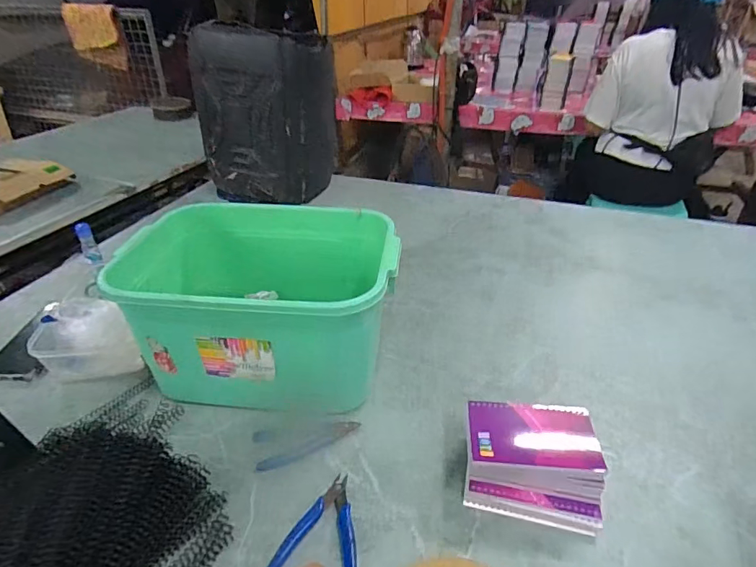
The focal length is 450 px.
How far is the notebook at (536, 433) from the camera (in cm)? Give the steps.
Opposite edges: (468, 430), (600, 444)
Real size across the view ≈ 13.9 cm
Size in the image = √((600 - 468)² + (444 - 430)²) = 133 px
Distance = focal length · real size / size in the image = 450 · 13.9 / 133 = 47.0 cm
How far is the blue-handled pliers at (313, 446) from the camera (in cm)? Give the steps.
Opposite edges: (254, 438), (360, 425)
Real size across the view ≈ 13.1 cm
Size in the image = √((360 - 254)² + (438 - 425)²) = 107 px
Distance = focal length · real size / size in the image = 450 · 13.1 / 107 = 55.1 cm
